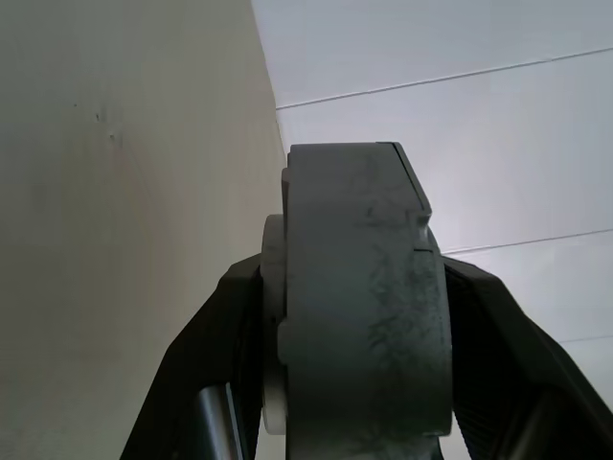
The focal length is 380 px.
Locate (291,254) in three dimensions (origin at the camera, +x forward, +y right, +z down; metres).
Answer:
(0.072, -0.003, 0.004)

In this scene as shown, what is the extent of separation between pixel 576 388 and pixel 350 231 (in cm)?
4.4

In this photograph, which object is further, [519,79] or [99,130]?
[519,79]

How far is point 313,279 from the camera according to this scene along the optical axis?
69mm

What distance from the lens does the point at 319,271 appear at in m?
0.070

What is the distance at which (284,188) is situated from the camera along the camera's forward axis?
0.290 ft

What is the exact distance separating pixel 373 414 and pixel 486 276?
36 millimetres

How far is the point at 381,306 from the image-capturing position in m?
0.066

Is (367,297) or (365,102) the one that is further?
(365,102)

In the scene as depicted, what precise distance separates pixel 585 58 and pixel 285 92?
1.626 ft

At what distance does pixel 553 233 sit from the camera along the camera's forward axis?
0.780 m

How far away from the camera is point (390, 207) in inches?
3.10

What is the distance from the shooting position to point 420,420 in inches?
2.50

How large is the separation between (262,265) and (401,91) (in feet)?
2.124

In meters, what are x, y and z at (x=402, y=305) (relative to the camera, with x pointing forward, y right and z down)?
(0.066, 0.017, 0.012)

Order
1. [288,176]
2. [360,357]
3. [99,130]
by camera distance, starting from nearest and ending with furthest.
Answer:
[360,357]
[288,176]
[99,130]

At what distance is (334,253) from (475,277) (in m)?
0.029

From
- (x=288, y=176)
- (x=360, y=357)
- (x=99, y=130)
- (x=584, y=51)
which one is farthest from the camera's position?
(x=584, y=51)

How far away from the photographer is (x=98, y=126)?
0.156 m

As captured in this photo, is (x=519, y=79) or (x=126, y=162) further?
(x=519, y=79)

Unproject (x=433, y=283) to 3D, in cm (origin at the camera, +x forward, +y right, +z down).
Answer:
(6.9, 2.3, 0.9)

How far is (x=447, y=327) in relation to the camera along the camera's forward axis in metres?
0.066

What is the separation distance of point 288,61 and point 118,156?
0.545 metres
